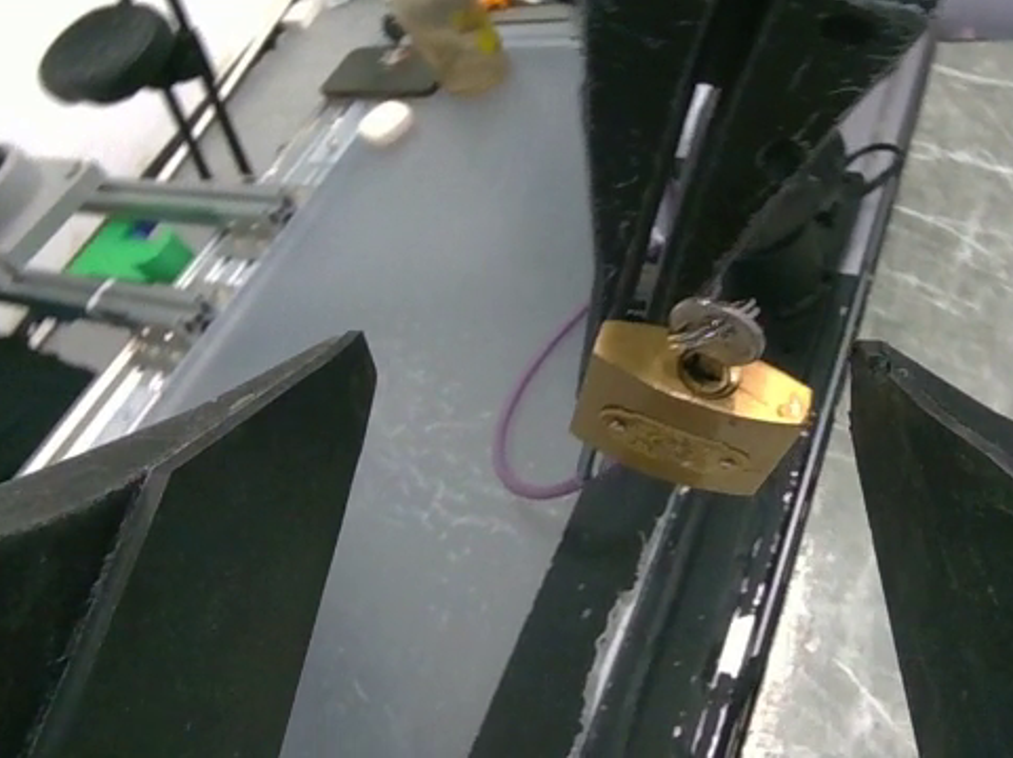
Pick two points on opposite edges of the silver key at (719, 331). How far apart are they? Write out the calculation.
Actual span ≈ 1.6 cm
Edges: (670, 327), (764, 336)
Apparent span = √((764 - 670)² + (336 - 327)²) = 94 px
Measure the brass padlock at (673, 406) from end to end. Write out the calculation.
Actual span ≈ 3.6 cm
Edges: (586, 377), (791, 446)
Apparent span = √((791 - 586)² + (446 - 377)²) = 216 px
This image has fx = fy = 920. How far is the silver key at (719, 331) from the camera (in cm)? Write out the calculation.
Distance = focal length · actual span / apparent span = 920 · 1.6 / 94 = 15.7 cm
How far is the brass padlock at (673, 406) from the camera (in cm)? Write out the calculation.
Distance = focal length · actual span / apparent span = 920 · 3.6 / 216 = 15.3 cm
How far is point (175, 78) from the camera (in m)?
1.79
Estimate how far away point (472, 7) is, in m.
0.81
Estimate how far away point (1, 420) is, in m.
0.83
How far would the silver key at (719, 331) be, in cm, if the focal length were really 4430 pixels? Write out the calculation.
Distance = focal length · actual span / apparent span = 4430 · 1.6 / 94 = 75.4 cm
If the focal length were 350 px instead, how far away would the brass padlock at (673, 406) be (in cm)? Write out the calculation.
Distance = focal length · actual span / apparent span = 350 · 3.6 / 216 = 5.8 cm
